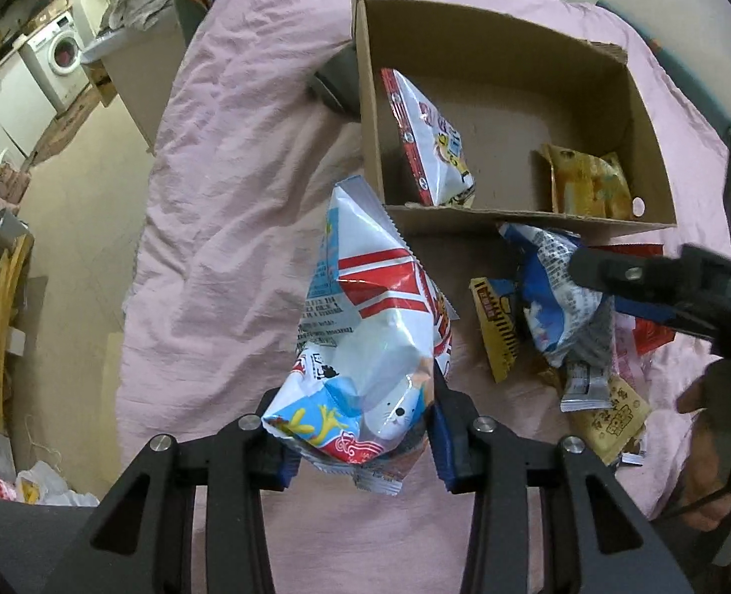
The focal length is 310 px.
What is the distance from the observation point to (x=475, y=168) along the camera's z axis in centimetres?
24.8

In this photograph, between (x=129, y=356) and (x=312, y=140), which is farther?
(x=312, y=140)

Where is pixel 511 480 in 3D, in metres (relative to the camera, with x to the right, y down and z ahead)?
(0.032, 0.041, 0.054)

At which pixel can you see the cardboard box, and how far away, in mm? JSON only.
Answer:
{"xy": [369, 132], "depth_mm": 160}

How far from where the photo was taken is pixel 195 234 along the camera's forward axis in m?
0.228

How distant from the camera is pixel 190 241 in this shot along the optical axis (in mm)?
227

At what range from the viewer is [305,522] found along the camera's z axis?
0.488 ft

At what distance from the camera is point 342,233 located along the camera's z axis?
96mm

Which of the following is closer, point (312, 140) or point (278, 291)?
point (278, 291)

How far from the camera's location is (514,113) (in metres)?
0.251

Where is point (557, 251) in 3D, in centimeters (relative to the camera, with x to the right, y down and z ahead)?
(10.5, -2.4, 14.3)

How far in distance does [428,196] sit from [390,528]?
201 mm

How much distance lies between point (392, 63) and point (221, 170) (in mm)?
190

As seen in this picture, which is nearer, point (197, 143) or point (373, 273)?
point (373, 273)

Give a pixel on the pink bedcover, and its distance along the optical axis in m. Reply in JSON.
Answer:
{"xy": [245, 177], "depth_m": 0.243}

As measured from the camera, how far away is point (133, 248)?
736 mm

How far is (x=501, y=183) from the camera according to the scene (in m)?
0.248

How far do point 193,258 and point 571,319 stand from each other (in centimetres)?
26.8

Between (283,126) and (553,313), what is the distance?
0.928 feet
